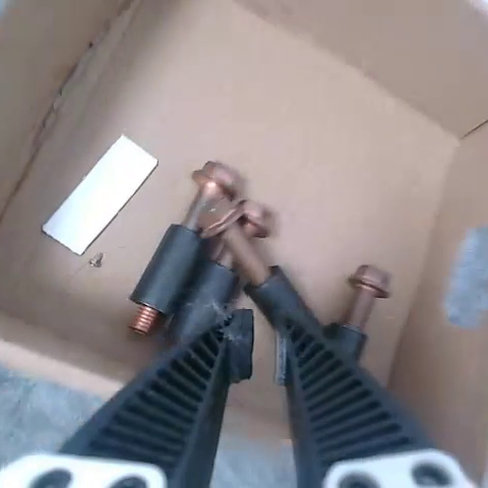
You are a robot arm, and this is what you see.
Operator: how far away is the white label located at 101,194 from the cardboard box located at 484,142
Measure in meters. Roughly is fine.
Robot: approximately 0.19 m
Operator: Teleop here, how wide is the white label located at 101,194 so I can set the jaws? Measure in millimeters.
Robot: approximately 18 mm
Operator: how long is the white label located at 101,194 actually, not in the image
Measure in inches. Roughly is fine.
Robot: approximately 2 in
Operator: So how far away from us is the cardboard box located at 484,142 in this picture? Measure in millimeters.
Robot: approximately 240 mm
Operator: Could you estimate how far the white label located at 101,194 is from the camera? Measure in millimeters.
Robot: approximately 186 mm
